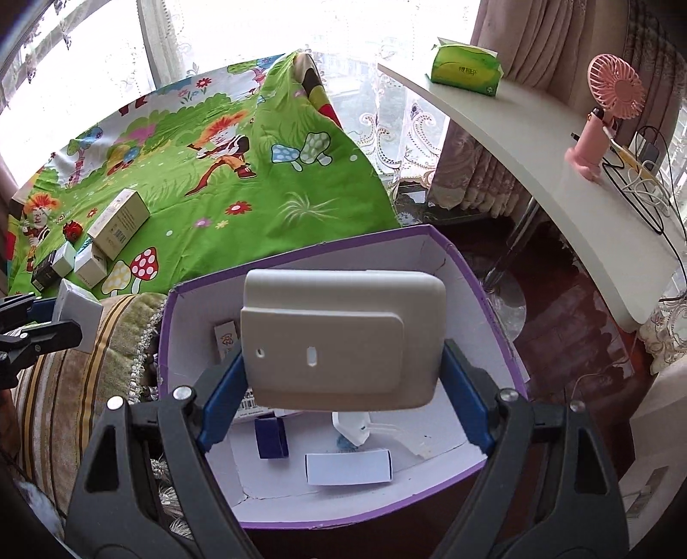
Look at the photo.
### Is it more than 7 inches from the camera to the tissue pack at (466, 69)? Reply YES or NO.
YES

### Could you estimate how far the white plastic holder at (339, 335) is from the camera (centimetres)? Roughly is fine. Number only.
9

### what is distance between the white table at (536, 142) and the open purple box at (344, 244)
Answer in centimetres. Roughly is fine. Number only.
31

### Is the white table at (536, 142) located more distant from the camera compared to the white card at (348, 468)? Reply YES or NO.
YES

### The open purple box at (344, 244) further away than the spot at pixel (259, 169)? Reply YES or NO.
NO

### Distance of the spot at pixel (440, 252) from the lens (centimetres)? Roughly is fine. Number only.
28

